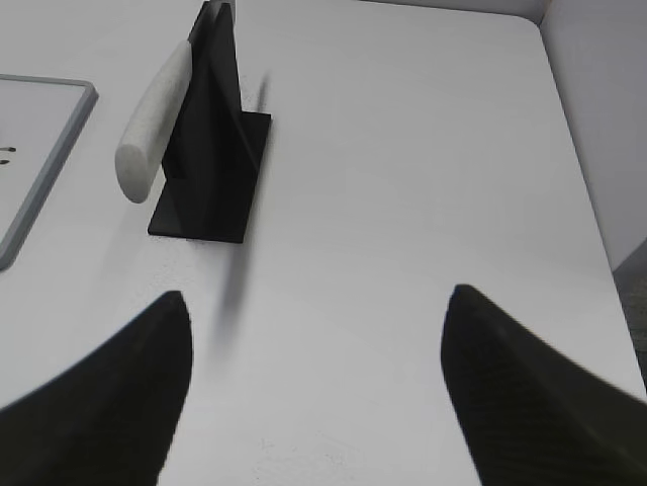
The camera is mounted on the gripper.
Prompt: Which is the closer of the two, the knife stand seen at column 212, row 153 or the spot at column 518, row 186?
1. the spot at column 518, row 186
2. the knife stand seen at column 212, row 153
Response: 2

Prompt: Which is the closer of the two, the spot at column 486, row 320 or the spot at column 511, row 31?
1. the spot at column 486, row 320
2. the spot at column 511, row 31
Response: 1

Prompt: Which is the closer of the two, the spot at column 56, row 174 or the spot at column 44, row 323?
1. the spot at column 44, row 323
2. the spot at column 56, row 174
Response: 1

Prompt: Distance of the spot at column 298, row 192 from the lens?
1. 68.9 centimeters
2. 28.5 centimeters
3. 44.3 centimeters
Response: 3

